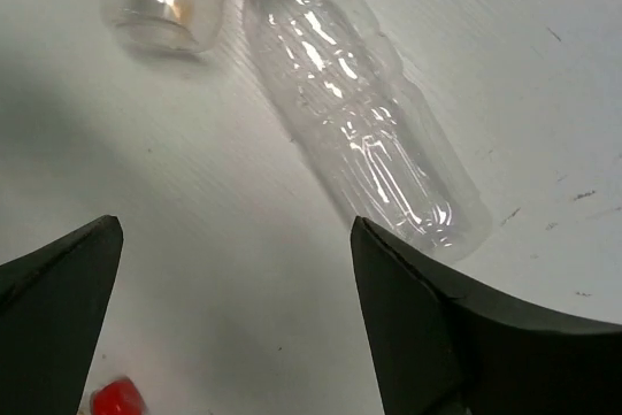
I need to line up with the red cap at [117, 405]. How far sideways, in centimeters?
left by 7.7 cm
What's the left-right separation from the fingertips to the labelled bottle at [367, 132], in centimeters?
right by 7.5 cm
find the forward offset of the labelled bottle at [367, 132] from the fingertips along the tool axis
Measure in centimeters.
11.5 cm
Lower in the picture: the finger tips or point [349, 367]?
point [349, 367]
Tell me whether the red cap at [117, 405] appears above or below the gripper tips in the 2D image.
below
